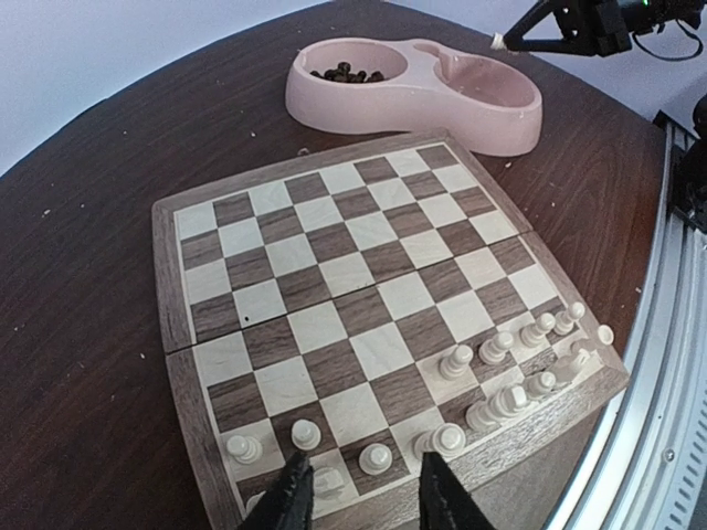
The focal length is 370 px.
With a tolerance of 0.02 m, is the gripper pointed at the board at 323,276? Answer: No.
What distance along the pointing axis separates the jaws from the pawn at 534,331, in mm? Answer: ~125 mm.
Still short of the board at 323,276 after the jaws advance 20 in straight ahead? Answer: No.
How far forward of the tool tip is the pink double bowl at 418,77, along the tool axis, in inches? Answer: ~14 in.
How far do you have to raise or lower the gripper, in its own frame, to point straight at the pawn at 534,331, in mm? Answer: 37 mm down.
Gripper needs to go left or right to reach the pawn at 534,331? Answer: Right.
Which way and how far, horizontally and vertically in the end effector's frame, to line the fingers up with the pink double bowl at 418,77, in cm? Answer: 5 cm to the right; 13 cm up.
